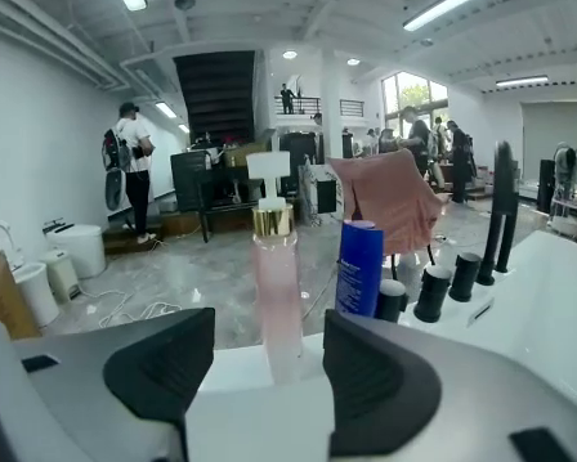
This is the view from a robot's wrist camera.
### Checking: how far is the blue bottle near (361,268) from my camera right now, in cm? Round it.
~20 centimetres

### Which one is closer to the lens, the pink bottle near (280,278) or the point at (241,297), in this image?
The pink bottle near (280,278)

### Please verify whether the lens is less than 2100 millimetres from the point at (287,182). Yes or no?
No

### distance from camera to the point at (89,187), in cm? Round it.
~198 centimetres

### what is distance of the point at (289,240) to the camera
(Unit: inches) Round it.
~7 inches

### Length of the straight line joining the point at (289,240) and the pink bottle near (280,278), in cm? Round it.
~4 centimetres

